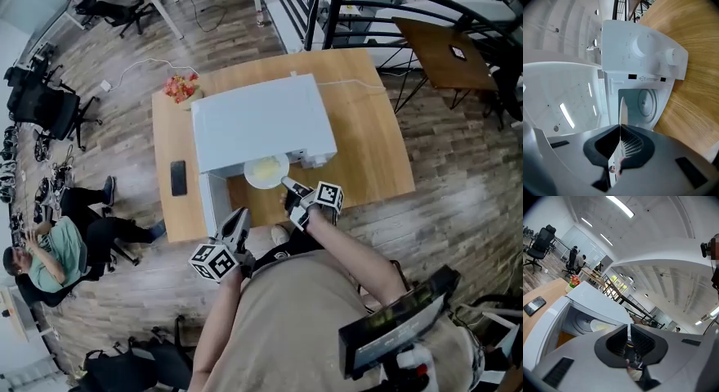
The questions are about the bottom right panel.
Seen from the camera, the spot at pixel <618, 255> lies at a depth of 15.1 feet.
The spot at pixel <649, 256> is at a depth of 4.4 feet.
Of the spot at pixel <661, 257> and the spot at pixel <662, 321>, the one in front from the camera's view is the spot at pixel <661, 257>.
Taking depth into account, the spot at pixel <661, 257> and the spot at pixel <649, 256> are 1.5 feet apart.
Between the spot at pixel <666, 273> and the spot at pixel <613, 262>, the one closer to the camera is the spot at pixel <666, 273>.
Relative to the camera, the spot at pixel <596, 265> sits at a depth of 15.1 feet.
